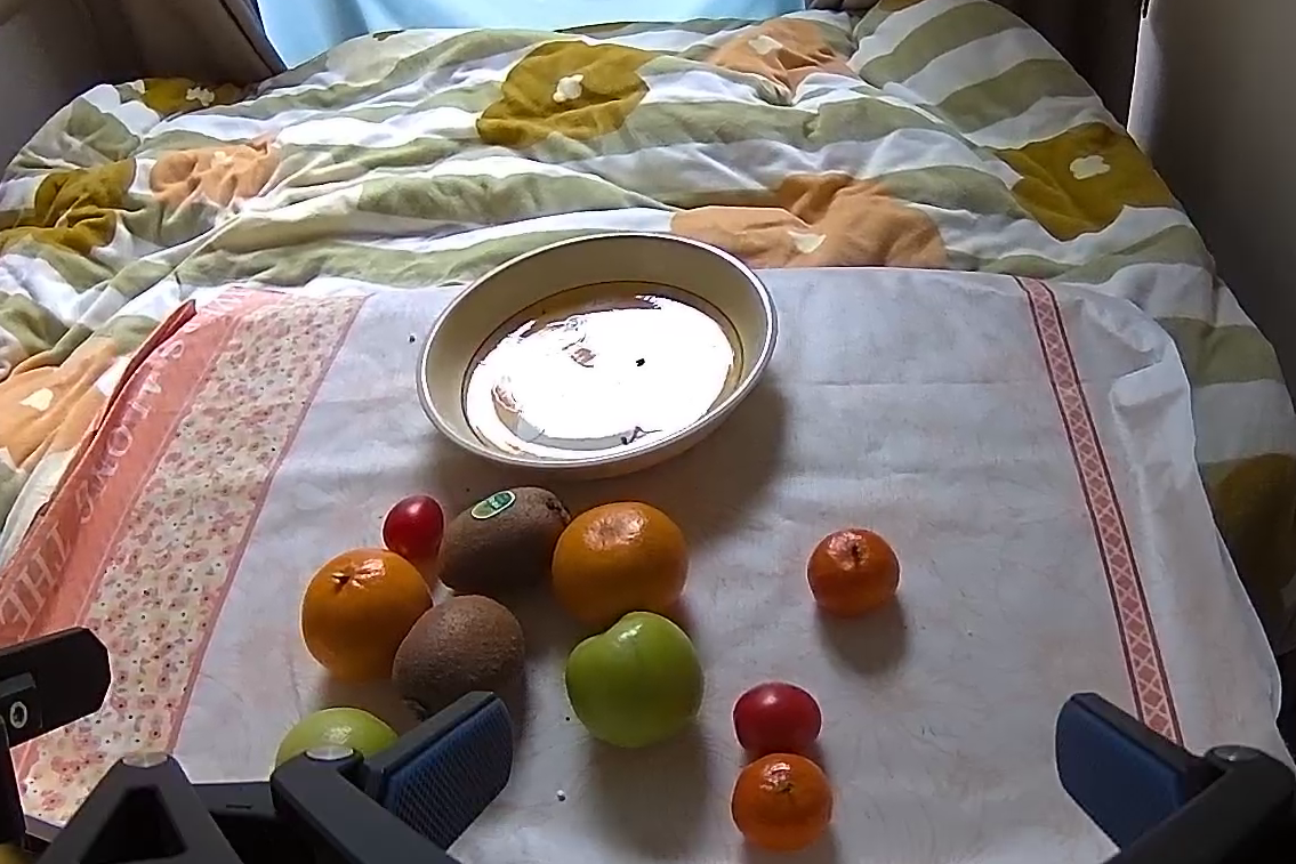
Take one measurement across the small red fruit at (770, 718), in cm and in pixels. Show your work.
Physical size: about 3.4 cm
Endpoints: (733, 719), (820, 717)
Size in the image = sqrt((820 - 733)^2 + (719 - 717)^2) = 87 px
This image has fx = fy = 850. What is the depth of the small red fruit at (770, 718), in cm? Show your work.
Distance = focal length * physical size / size in the image = 850 * 3.4 / 87 = 33.2 cm
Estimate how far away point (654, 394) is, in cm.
45.9
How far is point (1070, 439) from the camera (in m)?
0.44
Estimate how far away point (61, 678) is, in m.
0.13
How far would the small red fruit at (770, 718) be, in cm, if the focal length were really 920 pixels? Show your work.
Distance = focal length * physical size / size in the image = 920 * 3.4 / 87 = 36.0 cm
